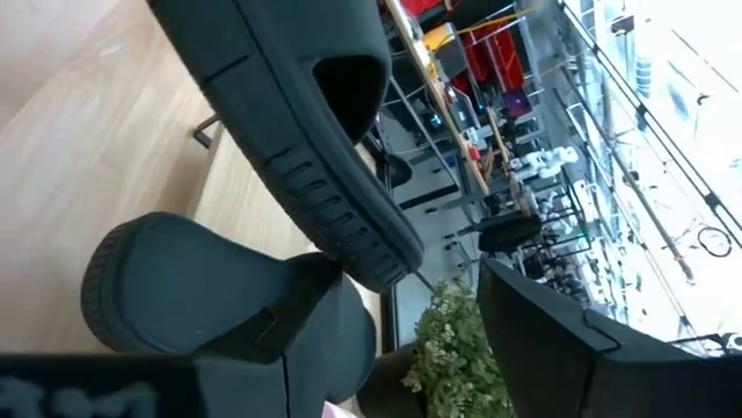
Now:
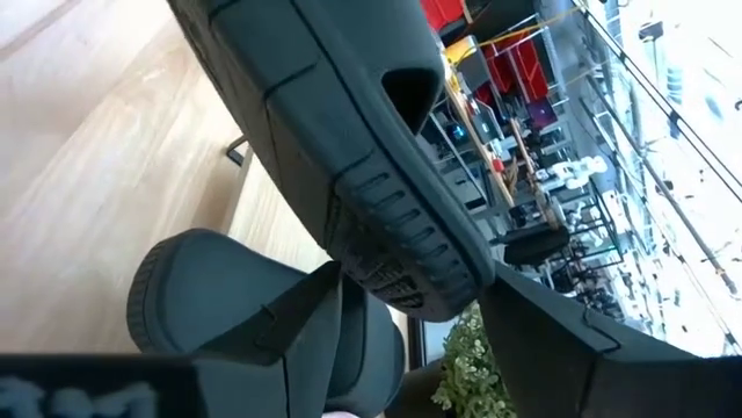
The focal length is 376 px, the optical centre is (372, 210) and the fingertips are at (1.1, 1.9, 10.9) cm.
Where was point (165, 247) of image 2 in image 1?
[123, 231]
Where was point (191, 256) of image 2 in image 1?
[152, 240]
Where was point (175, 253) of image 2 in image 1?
[135, 237]
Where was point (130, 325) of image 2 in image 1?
[85, 311]
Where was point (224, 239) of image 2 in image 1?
[188, 224]
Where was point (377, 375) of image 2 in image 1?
[348, 361]
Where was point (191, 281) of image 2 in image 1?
[152, 266]
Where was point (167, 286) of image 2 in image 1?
[125, 270]
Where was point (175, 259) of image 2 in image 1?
[135, 244]
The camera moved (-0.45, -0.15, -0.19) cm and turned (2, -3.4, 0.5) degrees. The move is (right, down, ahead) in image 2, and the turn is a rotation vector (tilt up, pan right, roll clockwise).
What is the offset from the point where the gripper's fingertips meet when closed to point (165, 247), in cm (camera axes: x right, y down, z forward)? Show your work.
Same point in image 1: (123, 231)
Lens distortion: small
Corrected for the turn = (123, 231) rotated by (-2, 3.4, -0.5) degrees = (154, 245)
Shift in x = 154 - 165 = -11 px
Pixels from centre = 154 - 372 = -218 px
Depth = (focal length * move right - pixels from centre * move ahead) / shift = (376 * (-0.45) - (-218) * (-0.19)) / (-11) = (-169.2 - 41.42) / (-11) = -210.62 / (-11) = 19.1 cm
Right of the camera = (x - centre x) * depth / focal length = (165 - 372) * 19.1 / 376 = -10.5 cm
Down from the camera = (y - centre y) * depth / focal length = (247 - 210) * 19.1 / 376 = 1.9 cm
From the fingertips = (right, down, depth) - fingertips = (-10.5, 1.9, 19.1) - (1.1, 1.9, 10.9) = (-11.6, 0.0, 8.2) cm
Between the fingers? no
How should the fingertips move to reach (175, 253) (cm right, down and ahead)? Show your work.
Same point in image 1: (135, 237)
Lens distortion: small, but there's too little parallax to triangulate reliably
Estimated depth ~ 18.3 cm
Right of the camera = (x - centre x) * depth / focal length = (175 - 372) * 18.3 / 376 = -9.6 cm
Down from the camera = (y - centre y) * depth / focal length = (253 - 210) * 18.3 / 376 = 2.1 cm
From the fingertips = (right, down, depth) - fingertips = (-9.6, 2.1, 18.3) - (1.1, 1.9, 10.9) = (-10.7, 0.2, 7.4) cm
Between the fingers? no
